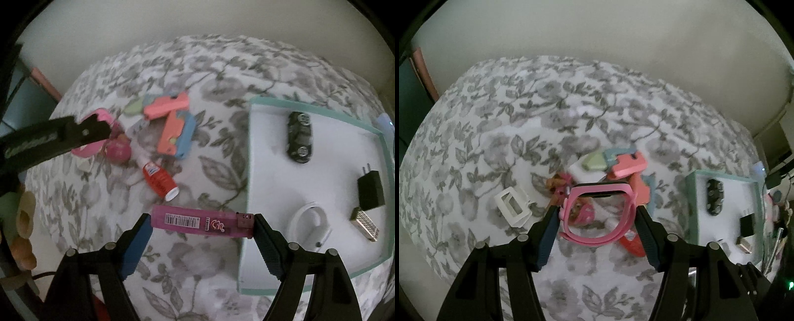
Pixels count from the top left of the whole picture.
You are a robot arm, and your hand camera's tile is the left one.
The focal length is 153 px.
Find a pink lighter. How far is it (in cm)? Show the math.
Location: (202, 222)
Edge pixels: (201, 235), (203, 210)
Size in pixels = √((203 - 201)² + (235 - 210)²) = 25 px
Physical size ≈ 1.8 cm
Distance from the camera = focal length × physical size / size in pixels = 153 × 1.8 / 25 = 11.0 cm
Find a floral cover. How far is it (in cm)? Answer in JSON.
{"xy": [198, 284], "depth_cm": 14.5}
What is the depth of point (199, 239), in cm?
16.4
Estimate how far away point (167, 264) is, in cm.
15.9
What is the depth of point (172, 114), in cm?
20.2
